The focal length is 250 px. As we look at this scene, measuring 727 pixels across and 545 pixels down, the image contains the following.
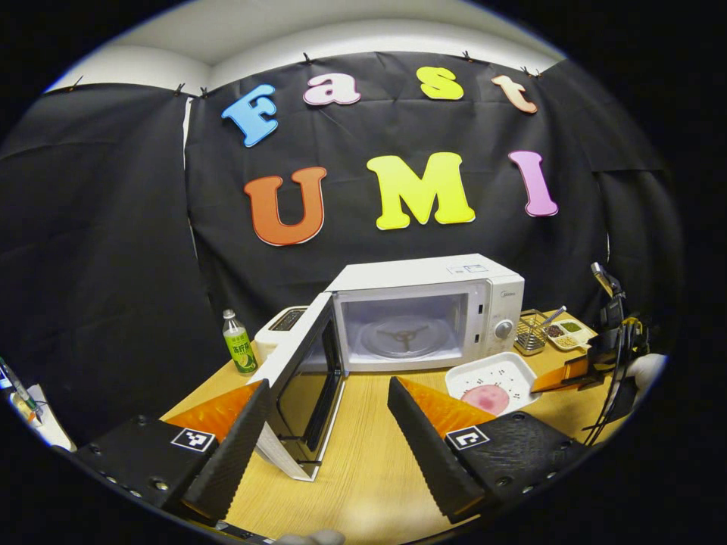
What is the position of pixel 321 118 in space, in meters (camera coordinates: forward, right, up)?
(0.710, -0.132, 0.644)

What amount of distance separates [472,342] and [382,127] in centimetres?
81.2

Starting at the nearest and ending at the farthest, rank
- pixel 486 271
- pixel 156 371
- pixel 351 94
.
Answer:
pixel 486 271, pixel 156 371, pixel 351 94

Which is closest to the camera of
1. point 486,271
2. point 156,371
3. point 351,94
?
point 486,271

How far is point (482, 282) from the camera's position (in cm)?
43.1

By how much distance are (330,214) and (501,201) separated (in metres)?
0.61

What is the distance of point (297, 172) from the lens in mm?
749

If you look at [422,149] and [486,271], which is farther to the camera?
[422,149]

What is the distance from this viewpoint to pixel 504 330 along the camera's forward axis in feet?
1.35

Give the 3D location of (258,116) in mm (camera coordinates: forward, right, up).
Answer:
(687, -380, 698)

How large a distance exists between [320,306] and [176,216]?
0.72m

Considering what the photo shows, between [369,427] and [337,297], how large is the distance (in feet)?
0.96

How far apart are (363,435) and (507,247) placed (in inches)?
30.63

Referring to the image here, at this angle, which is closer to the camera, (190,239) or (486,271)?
(486,271)

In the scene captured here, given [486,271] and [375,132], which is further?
[375,132]

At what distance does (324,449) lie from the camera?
29.8 centimetres

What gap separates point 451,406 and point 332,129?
3.010 ft

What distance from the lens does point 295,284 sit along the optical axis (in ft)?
2.67

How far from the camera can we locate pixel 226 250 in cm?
76.5

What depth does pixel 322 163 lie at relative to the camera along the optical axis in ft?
2.46

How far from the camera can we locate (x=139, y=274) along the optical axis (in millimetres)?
541

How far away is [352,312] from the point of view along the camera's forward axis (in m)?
0.54

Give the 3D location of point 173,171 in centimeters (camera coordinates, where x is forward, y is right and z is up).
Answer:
(62.0, -69.5, 44.4)
